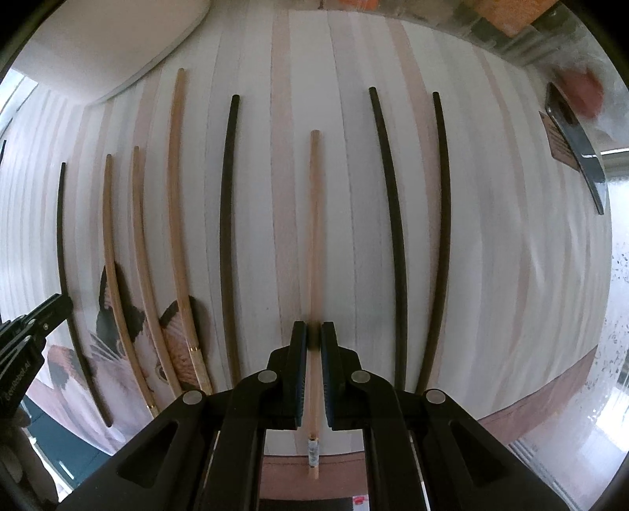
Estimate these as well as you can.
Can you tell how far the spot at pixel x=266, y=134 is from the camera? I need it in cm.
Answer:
Its depth is about 11.4 cm.
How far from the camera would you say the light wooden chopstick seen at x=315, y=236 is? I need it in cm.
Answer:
Roughly 12.0 cm from the viewpoint.
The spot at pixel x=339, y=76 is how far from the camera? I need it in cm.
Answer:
It's roughly 10.8 cm from the lens.
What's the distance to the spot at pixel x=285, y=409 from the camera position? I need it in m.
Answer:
It's 0.062 m away.
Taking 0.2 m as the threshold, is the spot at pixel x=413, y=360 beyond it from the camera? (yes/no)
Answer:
No
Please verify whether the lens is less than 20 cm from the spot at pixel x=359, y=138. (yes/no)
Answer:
Yes
